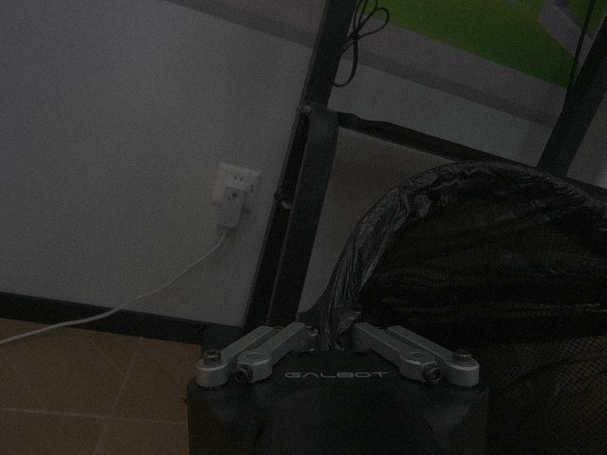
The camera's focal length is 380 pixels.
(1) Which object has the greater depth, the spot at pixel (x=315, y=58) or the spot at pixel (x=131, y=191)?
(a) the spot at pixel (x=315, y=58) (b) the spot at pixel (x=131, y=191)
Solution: b
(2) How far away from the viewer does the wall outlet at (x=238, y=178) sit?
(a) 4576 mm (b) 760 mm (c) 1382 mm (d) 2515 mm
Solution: b
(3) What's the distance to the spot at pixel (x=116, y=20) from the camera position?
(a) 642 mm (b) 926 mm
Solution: a
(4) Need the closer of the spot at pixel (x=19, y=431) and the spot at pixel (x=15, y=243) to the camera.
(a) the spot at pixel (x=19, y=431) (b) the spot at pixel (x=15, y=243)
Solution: a
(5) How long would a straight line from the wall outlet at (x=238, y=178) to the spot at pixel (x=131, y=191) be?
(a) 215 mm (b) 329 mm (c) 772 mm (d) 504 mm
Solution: a
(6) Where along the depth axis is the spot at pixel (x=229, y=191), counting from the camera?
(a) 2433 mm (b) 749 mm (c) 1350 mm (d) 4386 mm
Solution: b
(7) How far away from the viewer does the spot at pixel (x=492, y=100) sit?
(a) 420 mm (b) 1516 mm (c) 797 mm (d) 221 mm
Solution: c
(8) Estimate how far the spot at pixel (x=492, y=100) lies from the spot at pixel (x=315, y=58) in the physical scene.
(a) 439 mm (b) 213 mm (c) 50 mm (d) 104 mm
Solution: a
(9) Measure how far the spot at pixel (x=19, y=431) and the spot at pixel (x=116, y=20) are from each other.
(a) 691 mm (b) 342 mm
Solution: a
